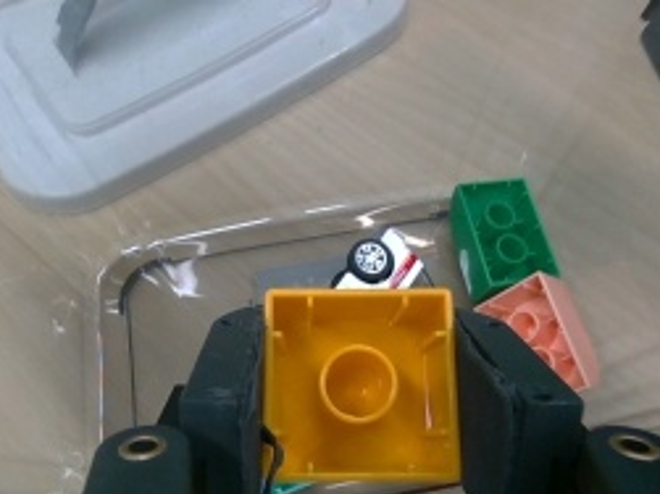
From the camera's view, is it untrue that the orange block at pixel (387, 327) is not to the right of the green brick at pixel (503, 245)?

no

Does the green brick at pixel (503, 245) come before or after the image centre in a right-to-left scan?

before

Switching sharp focus from the green brick at pixel (503, 245) to the orange block at pixel (387, 327), should the focus distance move nearer or farther?

nearer

